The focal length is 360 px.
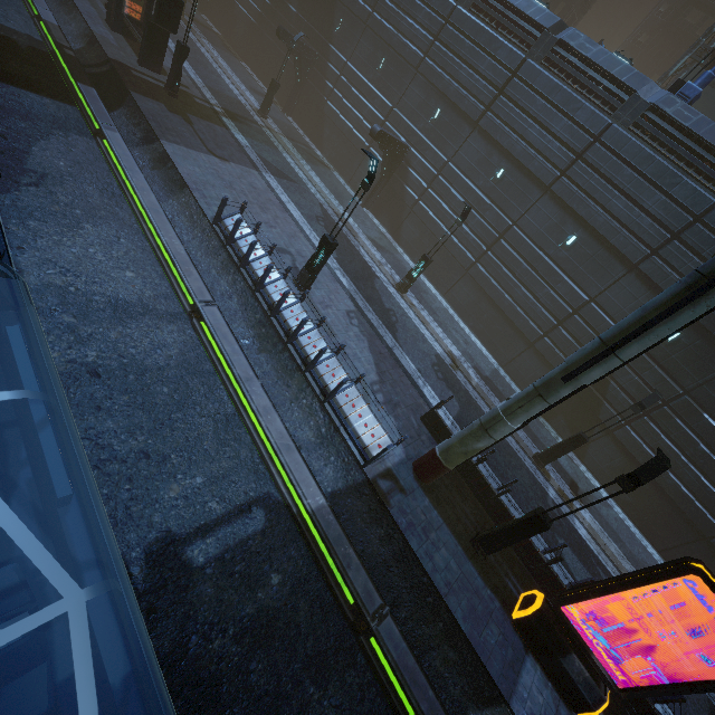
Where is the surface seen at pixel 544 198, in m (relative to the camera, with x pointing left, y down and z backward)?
(-10.23, -8.70, -19.55)

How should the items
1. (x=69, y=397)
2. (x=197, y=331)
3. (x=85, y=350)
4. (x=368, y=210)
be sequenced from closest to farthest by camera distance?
(x=69, y=397) < (x=85, y=350) < (x=197, y=331) < (x=368, y=210)

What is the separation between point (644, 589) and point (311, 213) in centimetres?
2385

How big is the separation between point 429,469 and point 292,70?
33807 mm

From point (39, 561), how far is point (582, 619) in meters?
14.1

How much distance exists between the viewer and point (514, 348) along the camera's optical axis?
70.6 ft

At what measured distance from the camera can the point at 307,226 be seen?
61.6ft

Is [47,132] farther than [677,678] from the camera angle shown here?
Yes

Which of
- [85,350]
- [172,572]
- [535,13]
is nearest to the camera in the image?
[172,572]

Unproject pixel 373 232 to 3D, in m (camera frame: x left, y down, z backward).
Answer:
(-1.09, -8.40, -24.11)

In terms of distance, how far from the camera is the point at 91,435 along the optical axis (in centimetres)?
799

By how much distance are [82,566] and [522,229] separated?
23.1m

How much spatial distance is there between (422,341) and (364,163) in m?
16.3

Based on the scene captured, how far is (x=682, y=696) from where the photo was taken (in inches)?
408

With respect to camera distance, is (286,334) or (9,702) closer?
(9,702)

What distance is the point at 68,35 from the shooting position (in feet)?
61.3

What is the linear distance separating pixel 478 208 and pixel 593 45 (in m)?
8.87

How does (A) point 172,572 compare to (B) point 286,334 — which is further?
(B) point 286,334

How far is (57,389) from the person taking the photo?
8.18 m

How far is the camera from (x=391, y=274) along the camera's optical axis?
70.0ft

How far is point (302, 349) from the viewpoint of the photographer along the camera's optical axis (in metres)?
11.9

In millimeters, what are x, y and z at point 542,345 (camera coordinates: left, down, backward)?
(-10530, -668, -20359)

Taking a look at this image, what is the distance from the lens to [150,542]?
24.2 feet
